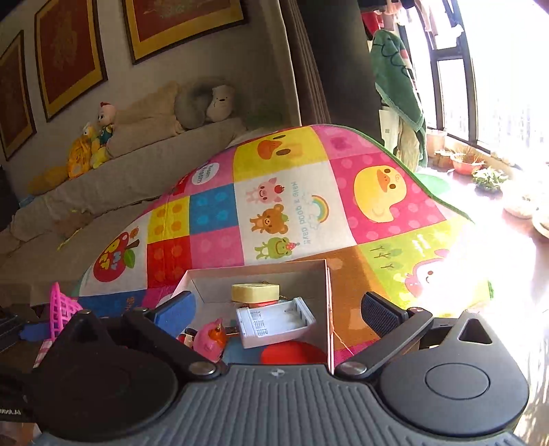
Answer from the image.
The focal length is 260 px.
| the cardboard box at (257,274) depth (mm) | 331 |
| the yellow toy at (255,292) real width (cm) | 3 |
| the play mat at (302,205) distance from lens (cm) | 48 |
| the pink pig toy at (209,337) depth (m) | 0.25 |
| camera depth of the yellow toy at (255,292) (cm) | 27 |
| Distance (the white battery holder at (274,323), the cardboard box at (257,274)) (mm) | 95 |
